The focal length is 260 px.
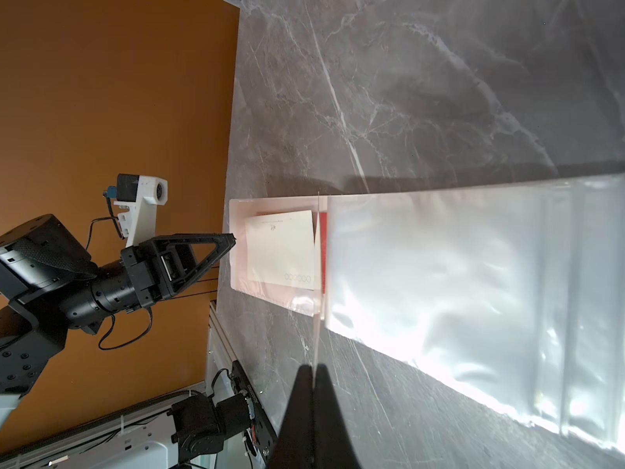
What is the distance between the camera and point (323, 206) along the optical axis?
12.52 inches

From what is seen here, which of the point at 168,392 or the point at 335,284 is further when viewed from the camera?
the point at 168,392

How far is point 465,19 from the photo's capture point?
20.2 centimetres

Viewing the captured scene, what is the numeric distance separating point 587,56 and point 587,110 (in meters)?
0.029

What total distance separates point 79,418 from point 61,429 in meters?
0.037

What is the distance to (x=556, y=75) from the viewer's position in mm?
162

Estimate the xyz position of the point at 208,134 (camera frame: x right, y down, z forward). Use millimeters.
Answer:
(-247, -220, 617)

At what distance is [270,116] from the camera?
1.501ft

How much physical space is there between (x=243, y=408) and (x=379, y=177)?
50.5cm

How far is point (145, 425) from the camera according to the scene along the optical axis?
45.9cm

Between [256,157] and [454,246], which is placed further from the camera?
[256,157]

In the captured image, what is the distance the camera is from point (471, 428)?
0.211 m

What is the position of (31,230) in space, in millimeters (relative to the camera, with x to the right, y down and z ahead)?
(-283, -4, 264)

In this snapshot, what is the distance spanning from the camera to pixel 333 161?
330mm

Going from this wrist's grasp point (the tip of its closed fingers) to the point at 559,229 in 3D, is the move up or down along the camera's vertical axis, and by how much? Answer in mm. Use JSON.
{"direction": "up", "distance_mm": 52}

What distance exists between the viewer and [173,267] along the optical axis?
30.1 centimetres

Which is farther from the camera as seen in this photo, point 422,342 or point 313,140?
point 313,140

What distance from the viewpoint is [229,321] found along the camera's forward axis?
660mm

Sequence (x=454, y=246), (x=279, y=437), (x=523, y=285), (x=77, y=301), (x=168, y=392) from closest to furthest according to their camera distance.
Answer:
(x=279, y=437) < (x=523, y=285) < (x=454, y=246) < (x=77, y=301) < (x=168, y=392)

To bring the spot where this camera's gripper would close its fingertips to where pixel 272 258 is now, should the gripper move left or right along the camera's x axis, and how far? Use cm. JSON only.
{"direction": "left", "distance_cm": 6.0}

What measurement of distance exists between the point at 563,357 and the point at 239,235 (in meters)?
0.392

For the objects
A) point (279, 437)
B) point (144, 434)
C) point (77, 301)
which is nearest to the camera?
point (279, 437)

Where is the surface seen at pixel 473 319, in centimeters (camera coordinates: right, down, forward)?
(12.2, 6.0, 20.0)

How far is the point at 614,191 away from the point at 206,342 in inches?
35.64

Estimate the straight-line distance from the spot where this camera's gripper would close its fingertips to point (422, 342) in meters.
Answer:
0.161

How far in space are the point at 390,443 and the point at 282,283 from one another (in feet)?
0.684

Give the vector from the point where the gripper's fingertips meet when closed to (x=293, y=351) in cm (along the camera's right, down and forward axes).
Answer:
(-3.1, 12.6, 32.9)
